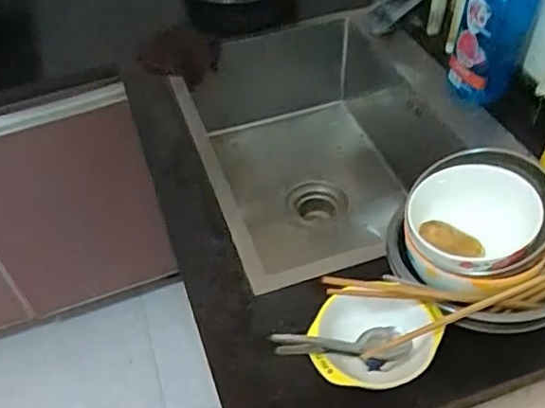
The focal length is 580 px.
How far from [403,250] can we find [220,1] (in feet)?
2.00

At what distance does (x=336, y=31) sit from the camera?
112.8cm

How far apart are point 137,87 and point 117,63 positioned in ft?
0.18

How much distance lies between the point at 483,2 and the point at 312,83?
44.0 cm

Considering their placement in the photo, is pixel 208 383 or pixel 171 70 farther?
pixel 208 383

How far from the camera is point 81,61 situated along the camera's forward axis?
1.05 m

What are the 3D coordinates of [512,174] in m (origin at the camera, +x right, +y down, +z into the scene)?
(0.262, -0.032, 0.642)

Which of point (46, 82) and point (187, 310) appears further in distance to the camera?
point (187, 310)

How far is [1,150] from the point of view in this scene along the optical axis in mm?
1157

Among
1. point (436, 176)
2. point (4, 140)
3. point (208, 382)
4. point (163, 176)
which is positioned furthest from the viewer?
point (208, 382)

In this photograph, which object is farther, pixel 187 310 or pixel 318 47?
pixel 187 310

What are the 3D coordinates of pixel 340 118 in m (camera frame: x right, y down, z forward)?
(0.140, -0.175, 1.202)

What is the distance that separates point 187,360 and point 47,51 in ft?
2.68

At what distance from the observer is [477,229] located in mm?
667

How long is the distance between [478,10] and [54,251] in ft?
3.48

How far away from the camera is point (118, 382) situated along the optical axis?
58.65 inches

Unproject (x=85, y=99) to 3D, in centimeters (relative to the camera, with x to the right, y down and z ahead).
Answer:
(-35.6, -19.8, 110.5)

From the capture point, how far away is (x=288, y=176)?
1285 mm

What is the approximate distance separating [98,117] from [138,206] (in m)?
0.24

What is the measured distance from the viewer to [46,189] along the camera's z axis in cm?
127.6

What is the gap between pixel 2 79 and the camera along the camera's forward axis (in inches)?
43.82

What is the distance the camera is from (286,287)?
2.252 ft

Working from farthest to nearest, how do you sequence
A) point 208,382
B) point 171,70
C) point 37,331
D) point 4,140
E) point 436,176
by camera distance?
1. point 37,331
2. point 208,382
3. point 4,140
4. point 171,70
5. point 436,176
